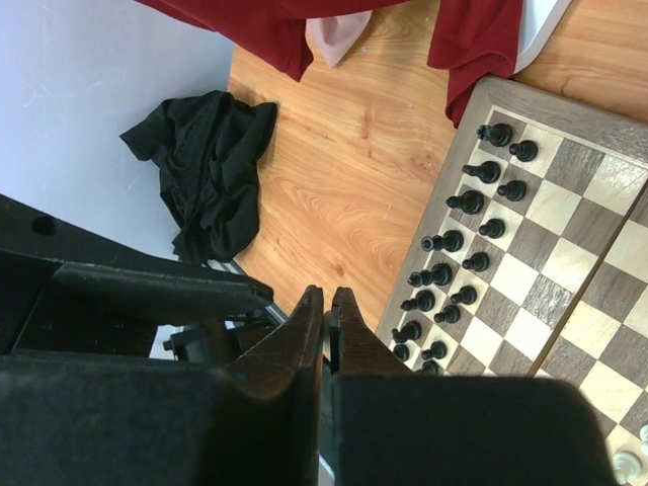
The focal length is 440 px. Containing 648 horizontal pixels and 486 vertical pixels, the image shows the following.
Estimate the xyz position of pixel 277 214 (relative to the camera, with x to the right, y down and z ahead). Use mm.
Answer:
(-63, -40, 613)

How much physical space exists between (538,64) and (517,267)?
0.16 meters

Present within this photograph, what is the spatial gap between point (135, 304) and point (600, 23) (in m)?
0.34

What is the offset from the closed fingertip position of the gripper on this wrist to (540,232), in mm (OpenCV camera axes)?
(153, -26, 155)

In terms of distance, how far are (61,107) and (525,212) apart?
2.030 ft

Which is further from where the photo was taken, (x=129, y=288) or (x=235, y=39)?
(x=235, y=39)

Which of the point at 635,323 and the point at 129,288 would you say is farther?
the point at 635,323

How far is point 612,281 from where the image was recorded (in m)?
0.27

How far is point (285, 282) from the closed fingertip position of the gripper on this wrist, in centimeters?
46.8

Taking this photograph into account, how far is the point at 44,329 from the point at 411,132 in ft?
1.14

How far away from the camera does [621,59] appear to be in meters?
0.28

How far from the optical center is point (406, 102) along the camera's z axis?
0.42 meters

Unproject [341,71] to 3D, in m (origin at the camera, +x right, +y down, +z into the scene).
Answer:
(0.021, -0.195, 0.494)

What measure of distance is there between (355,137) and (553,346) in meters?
0.29

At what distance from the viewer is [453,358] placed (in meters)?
0.37

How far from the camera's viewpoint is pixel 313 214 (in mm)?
553

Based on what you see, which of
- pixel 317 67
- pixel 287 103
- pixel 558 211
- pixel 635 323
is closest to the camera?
pixel 635 323

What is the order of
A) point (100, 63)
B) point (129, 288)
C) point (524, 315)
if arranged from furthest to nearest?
point (100, 63) → point (524, 315) → point (129, 288)

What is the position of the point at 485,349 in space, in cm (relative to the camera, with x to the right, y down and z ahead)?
(13.1, 8.7, 34.6)

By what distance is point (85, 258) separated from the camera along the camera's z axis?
6.00 inches

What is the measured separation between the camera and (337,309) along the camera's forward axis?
0.12 meters

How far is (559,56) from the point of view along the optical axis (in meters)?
0.31

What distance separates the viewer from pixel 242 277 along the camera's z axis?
5.94 inches

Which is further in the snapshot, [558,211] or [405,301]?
[405,301]

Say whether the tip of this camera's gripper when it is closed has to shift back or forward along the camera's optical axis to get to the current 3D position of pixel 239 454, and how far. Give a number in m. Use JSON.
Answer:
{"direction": "back", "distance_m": 0.107}

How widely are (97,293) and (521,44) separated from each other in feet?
1.03

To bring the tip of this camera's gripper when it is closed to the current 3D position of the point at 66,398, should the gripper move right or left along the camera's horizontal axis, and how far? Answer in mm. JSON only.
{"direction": "left", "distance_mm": 22}
